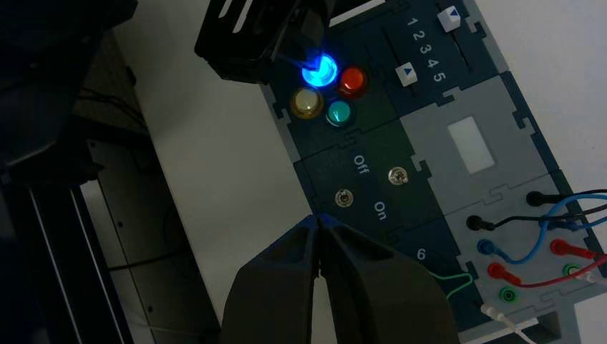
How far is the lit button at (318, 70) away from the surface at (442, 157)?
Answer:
139 mm
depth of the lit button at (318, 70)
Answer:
285 mm
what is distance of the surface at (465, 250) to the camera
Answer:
270 mm
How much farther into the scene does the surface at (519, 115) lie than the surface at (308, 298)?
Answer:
200 mm
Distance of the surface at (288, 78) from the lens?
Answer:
297 mm
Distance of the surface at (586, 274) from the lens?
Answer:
258 mm
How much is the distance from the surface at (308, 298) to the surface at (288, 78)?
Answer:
257 mm
